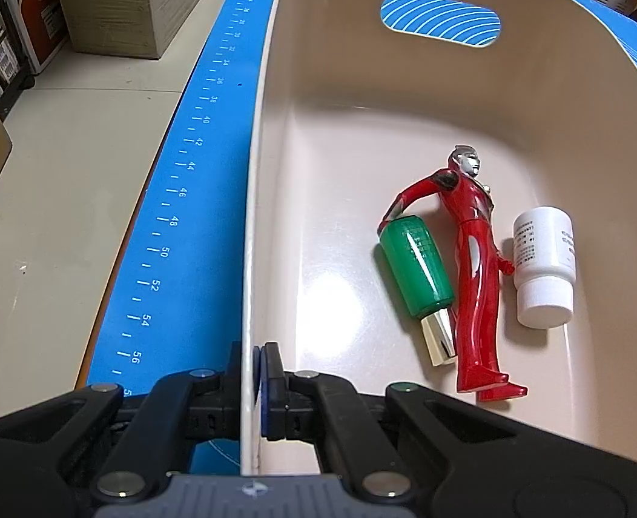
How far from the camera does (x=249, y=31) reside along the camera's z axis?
321 millimetres

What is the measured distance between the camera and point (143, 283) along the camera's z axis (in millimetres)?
216

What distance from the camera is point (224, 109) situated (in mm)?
278

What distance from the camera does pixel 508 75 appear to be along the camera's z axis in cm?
27.0

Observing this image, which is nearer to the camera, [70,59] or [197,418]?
[197,418]

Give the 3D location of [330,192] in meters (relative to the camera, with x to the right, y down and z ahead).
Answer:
(0.007, -0.038, 0.259)

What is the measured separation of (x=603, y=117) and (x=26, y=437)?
0.296 m

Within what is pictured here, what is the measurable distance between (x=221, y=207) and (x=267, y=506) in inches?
8.05

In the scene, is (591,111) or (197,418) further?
(591,111)

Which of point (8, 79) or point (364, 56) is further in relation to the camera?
point (8, 79)

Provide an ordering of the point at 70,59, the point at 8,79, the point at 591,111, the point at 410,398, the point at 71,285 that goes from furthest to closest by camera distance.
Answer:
the point at 70,59, the point at 8,79, the point at 71,285, the point at 591,111, the point at 410,398

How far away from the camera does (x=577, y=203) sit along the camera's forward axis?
9.90 inches

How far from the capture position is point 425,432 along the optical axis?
0.073 meters

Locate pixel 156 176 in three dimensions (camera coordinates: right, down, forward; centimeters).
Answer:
(-9.4, -4.8, 24.9)

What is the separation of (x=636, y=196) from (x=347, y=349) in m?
0.178

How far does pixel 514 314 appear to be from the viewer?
23.7 cm

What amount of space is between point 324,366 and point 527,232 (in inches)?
5.15

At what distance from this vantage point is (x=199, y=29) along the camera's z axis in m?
0.987

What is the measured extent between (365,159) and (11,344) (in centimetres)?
63.1

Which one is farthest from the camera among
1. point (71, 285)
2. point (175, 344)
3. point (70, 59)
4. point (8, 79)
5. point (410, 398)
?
point (70, 59)

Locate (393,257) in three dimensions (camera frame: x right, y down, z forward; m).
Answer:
(0.038, -0.001, 0.229)

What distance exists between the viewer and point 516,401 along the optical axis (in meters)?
0.214

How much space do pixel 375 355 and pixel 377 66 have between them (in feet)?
0.585
